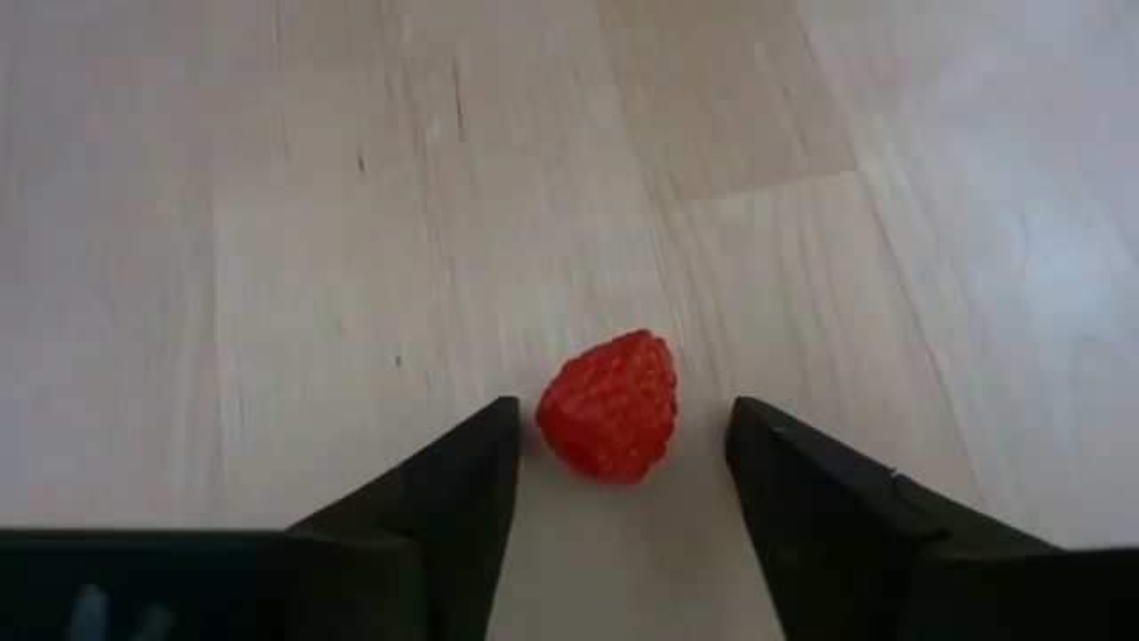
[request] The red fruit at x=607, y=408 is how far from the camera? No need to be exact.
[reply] 9 cm.
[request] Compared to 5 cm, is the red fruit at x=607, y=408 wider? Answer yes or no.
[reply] No.
